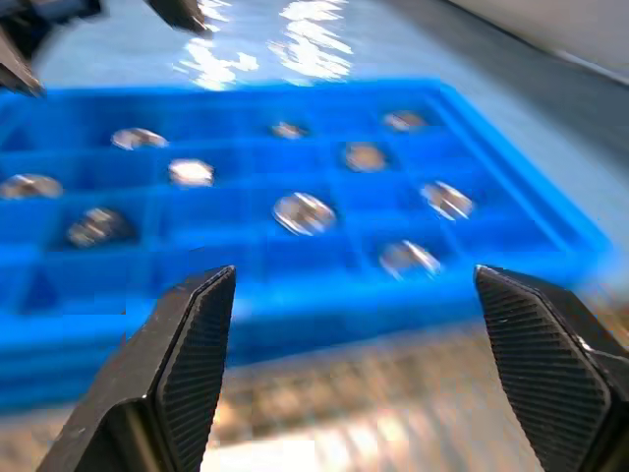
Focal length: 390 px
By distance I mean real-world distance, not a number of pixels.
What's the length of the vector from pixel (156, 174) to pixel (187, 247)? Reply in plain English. That's roughly 0.086 metres.
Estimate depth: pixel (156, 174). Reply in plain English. 0.259 metres from the camera.
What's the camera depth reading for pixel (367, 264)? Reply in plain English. Close to 0.215 metres.
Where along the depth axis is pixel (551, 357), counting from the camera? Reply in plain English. That's 0.071 metres.
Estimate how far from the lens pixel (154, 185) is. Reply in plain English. Somewhere near 0.252 metres.
